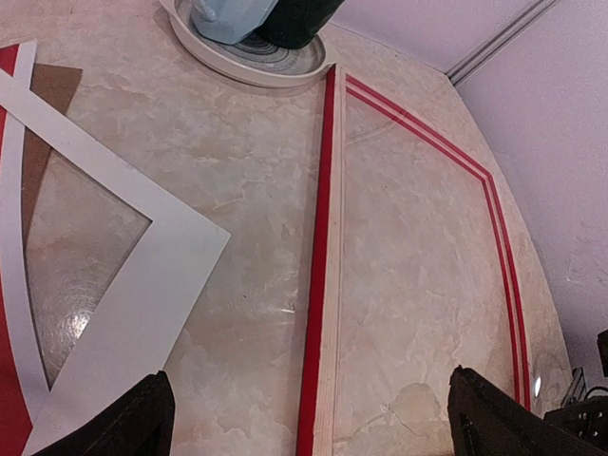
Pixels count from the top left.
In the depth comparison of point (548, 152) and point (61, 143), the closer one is point (61, 143).
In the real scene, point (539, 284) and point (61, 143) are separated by 0.681 metres, point to point.
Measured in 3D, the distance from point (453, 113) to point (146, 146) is 0.554 metres.
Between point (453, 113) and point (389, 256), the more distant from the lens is point (453, 113).
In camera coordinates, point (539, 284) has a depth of 0.493 metres.
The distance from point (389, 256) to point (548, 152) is 0.526 metres.
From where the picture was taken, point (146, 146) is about 0.222 metres away.
